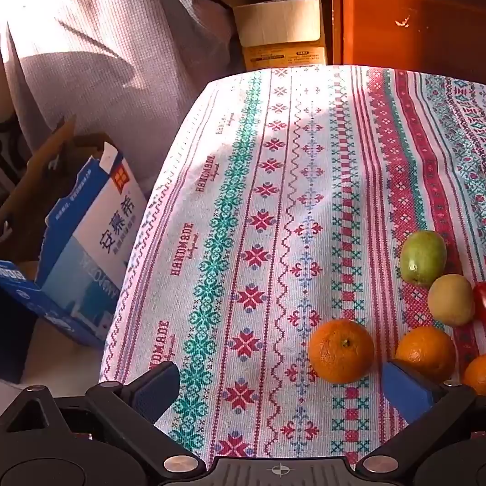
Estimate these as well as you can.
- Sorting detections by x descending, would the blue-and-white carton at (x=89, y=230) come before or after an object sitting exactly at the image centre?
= after
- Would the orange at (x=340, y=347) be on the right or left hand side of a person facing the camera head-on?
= left
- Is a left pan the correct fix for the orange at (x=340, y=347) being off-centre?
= no
